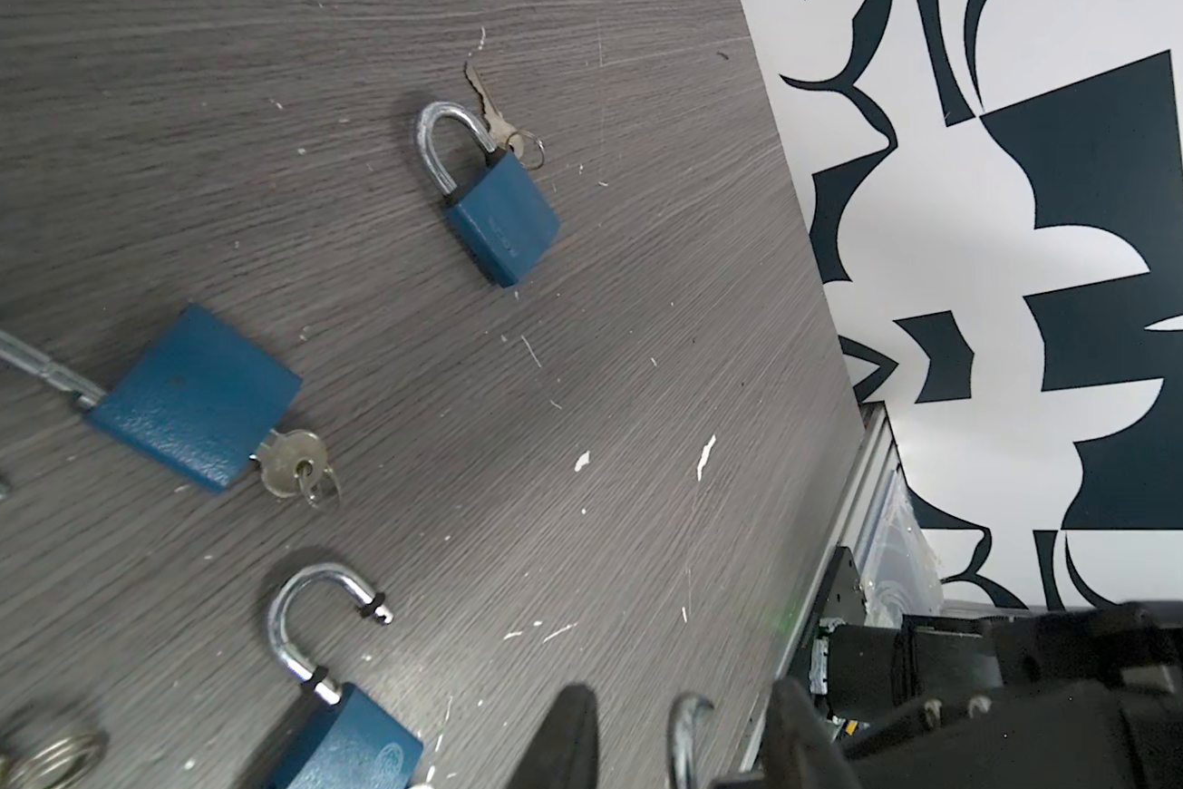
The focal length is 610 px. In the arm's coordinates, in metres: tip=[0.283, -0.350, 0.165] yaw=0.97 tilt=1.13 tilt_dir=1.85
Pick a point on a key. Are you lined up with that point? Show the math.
Key: pixel (293, 454)
Going straight down, the gripper lands at: (253, 658)
Offset right in the picture ≈ -0.003 m
Offset up in the picture ≈ 0.055 m
Picture right, in the arm's axes = (cos(yaw), sin(yaw)) = (cos(0.97), sin(0.97)) = (0.565, 0.825)
Picture up, in the arm's axes = (-sin(yaw), cos(yaw)) = (-0.825, 0.565)
Move = offset right × picture right + offset up × picture up = -0.003 × (0.565, 0.825) + 0.055 × (-0.825, 0.565) = (-0.047, 0.029) m
Goal = tip + move = (0.283, -0.350) + (-0.047, 0.029) = (0.236, -0.321) m
Length of the move = √((-0.047)² + 0.029²) = 0.055 m
Lined up (within 0.02 m)? 0.055 ≥ 0.02, so no
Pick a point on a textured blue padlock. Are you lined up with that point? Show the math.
Textured blue padlock: pixel (504, 220)
Going straight down, the gripper lands at: (253, 658)
Offset right in the picture ≈ 0.059 m
Offset up in the picture ≈ 0.157 m
Picture right, in the arm's axes = (cos(yaw), sin(yaw)) = (cos(0.97), sin(0.97)) = (0.565, 0.825)
Picture up, in the arm's axes = (-sin(yaw), cos(yaw)) = (-0.825, 0.565)
Move = offset right × picture right + offset up × picture up = 0.059 × (0.565, 0.825) + 0.157 × (-0.825, 0.565) = (-0.096, 0.137) m
Goal = tip + move = (0.283, -0.350) + (-0.096, 0.137) = (0.187, -0.213) m
Length of the move = √((-0.096)² + 0.137²) = 0.167 m
Lined up (within 0.02 m)? 0.167 ≥ 0.02, so no
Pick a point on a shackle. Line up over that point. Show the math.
Shackle: pixel (14, 353)
Going straight down, the gripper lands at: (253, 658)
Offset right in the picture ≈ -0.066 m
Offset up in the picture ≈ 0.068 m
Picture right, in the arm's axes = (cos(yaw), sin(yaw)) = (cos(0.97), sin(0.97)) = (0.565, 0.825)
Picture up, in the arm's axes = (-sin(yaw), cos(yaw)) = (-0.825, 0.565)
Move = offset right × picture right + offset up × picture up = -0.066 × (0.565, 0.825) + 0.068 × (-0.825, 0.565) = (-0.093, -0.016) m
Goal = tip + move = (0.283, -0.350) + (-0.093, -0.016) = (0.190, -0.366) m
Length of the move = √((-0.093)² + (-0.016)²) = 0.094 m
Lined up already (within 0.02 m)? 0.094 ≥ 0.02, so no
